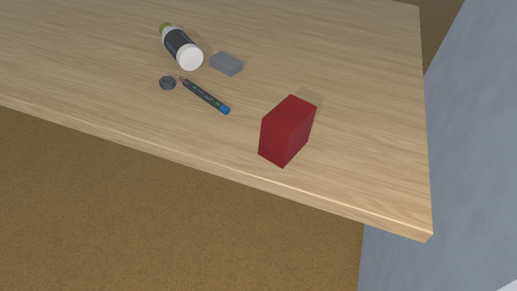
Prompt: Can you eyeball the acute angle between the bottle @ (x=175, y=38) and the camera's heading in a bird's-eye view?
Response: 37 deg

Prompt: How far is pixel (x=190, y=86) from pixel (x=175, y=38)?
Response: 116 mm

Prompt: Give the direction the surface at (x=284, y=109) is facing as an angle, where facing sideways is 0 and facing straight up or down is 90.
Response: 90 deg

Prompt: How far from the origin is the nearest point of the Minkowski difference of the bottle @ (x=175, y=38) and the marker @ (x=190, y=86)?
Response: 23 mm

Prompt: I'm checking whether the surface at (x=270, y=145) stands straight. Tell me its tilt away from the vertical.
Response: 0 deg

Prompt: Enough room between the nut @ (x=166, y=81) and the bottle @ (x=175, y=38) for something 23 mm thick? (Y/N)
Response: Y

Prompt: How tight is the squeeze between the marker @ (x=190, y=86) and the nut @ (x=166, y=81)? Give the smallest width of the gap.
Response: 9 mm

